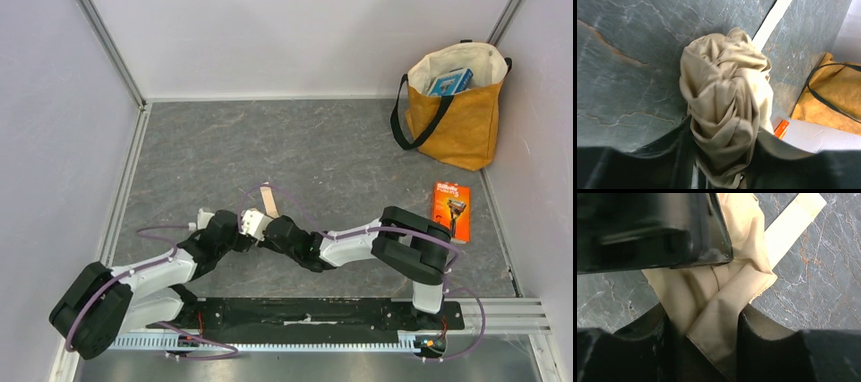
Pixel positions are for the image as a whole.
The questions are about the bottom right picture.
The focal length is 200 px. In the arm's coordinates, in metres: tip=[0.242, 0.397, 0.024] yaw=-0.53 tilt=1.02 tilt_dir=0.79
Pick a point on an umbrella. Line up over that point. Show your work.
Umbrella: at (742, 219)
Spot straight below the gripper: (697, 291)
Error right in the image ≈ 0.007 m
Error up in the image ≈ 0.042 m
Image right, in the arm's axes = (cos(yaw), sin(yaw)) = (cos(-0.53), sin(-0.53)) = (0.863, -0.506)
Image up, in the arm's axes = (-sin(yaw), cos(yaw)) = (0.506, 0.863)
Move = error right × image right + error up × image up = 0.007 × (0.863, -0.506) + 0.042 × (0.506, 0.863) = (0.027, 0.033) m
New position = tip + move = (0.242, 0.397) + (0.027, 0.033) = (0.269, 0.430) m
Length of the move = √(0.027² + 0.033²) = 0.043 m
Lined up before moving (within 0.02 m)? 0.043 ≥ 0.02, so no
